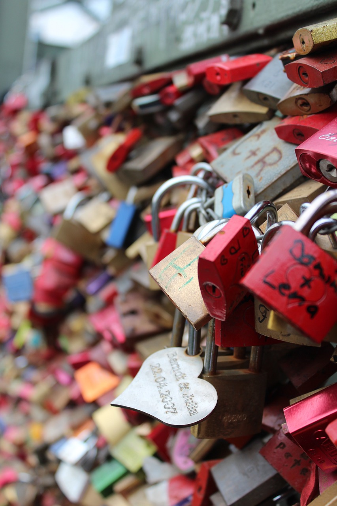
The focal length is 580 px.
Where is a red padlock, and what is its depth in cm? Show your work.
Location: (230, 261)
Opposite edges: (209, 312), (262, 200)
Size in the image = sqrt((262 - 209)^2 + (312 - 200)^2) = 124 px
Actual size: about 5.5 cm
Distance = focal length * actual size / size in the image = 580 * 5.5 / 124 = 25.7 cm
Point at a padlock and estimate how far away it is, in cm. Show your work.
Location: (232, 395)
Opposite edges: (213, 320), (233, 436)
Size in the image = sqrt((233 - 213)^2 + (436 - 320)^2) = 118 px
Actual size: about 6.3 cm
Distance = focal length * actual size / size in the image = 580 * 6.3 / 118 = 31.0 cm
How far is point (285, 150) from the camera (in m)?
0.369
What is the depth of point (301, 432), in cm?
26.2
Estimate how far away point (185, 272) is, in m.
0.284
